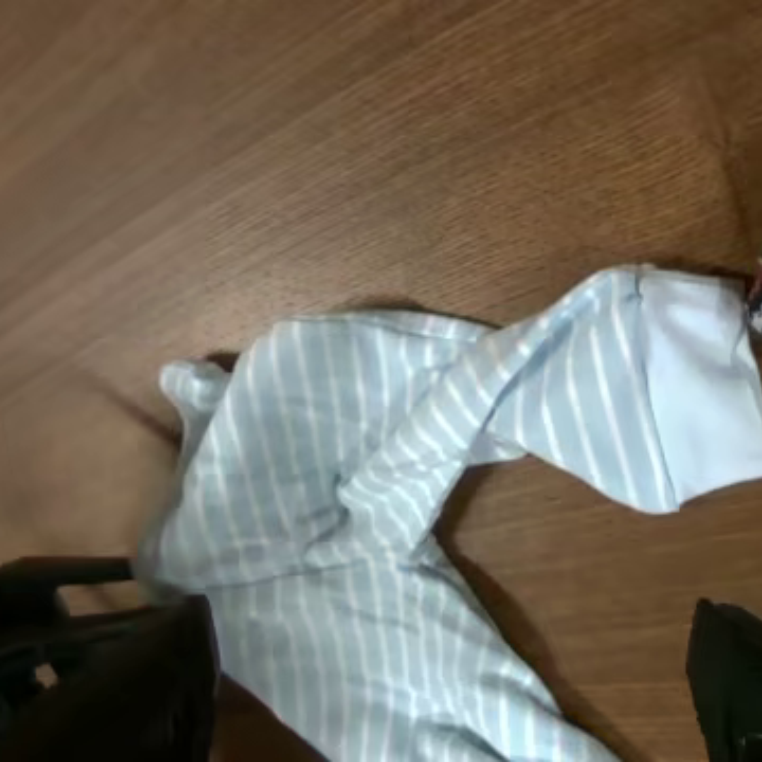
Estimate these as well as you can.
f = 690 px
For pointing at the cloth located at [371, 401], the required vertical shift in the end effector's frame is down.
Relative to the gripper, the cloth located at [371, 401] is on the left.
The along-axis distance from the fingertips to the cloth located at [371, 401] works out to 6.3 inches.
